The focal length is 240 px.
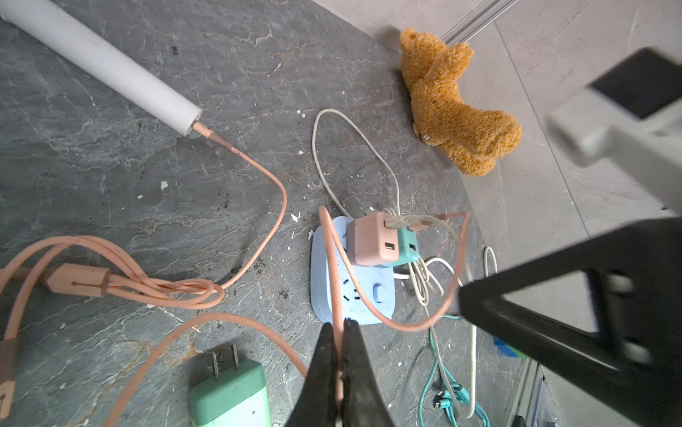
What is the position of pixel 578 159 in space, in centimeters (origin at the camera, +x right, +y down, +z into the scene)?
(12.6, -2.7, 12.7)

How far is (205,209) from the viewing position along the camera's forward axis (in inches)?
7.58

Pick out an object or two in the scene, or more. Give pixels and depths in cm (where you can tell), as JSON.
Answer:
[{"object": "pink cable", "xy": [285, 199]}, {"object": "white electric toothbrush", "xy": [106, 62], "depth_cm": 15.7}]

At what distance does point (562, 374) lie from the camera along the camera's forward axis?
0.328 ft

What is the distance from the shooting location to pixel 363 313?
23.2cm

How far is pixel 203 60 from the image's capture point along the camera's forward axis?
8.89 inches

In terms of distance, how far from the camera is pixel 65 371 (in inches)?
5.03

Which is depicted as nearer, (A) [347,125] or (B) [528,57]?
(A) [347,125]

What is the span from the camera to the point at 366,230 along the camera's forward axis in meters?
0.219

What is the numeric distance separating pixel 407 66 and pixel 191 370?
563 millimetres

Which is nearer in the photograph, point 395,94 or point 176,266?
point 176,266

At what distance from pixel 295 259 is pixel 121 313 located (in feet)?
0.410

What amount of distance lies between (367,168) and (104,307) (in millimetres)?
298

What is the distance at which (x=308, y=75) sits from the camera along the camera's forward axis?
323 mm

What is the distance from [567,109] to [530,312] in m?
0.100

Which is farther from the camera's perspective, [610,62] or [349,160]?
[610,62]

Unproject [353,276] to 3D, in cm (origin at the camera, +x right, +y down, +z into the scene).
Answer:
(1.2, 5.4, 22.3)

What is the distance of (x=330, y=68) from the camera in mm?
364
